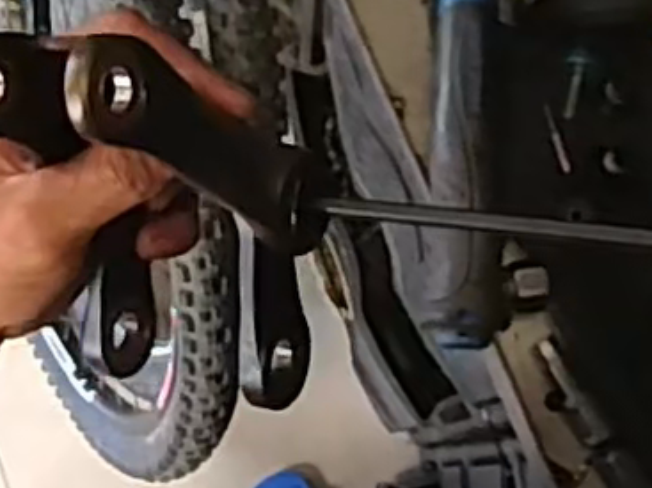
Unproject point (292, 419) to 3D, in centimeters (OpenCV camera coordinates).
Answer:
(-4.3, 22.3, 143.6)

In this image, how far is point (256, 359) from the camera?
1.240ft

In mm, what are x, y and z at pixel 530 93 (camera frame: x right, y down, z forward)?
(109, -81, 624)

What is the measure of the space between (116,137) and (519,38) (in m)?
0.355

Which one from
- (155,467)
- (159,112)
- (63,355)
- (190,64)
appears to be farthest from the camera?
(63,355)

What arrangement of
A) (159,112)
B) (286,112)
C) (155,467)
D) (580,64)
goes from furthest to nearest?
(155,467)
(286,112)
(580,64)
(159,112)

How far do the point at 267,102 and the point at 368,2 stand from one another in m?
0.258

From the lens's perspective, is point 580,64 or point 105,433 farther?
point 105,433

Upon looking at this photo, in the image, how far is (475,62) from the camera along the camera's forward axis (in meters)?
0.598

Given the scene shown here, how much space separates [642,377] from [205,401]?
18.56 inches

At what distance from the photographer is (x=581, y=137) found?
62.9 cm

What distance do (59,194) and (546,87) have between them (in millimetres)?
342

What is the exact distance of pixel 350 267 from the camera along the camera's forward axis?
0.889 m

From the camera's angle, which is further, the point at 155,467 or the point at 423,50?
the point at 155,467

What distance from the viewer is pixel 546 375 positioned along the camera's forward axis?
0.603m

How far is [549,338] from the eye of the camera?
60.2cm

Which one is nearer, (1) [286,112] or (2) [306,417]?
(1) [286,112]

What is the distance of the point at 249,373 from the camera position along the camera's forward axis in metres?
0.380

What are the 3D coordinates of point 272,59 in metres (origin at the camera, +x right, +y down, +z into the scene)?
(-0.042, -0.145, 0.902)

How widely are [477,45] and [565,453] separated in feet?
0.719

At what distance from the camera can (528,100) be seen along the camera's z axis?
62.4cm

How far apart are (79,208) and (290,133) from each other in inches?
21.99

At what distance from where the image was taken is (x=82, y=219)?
36.1cm
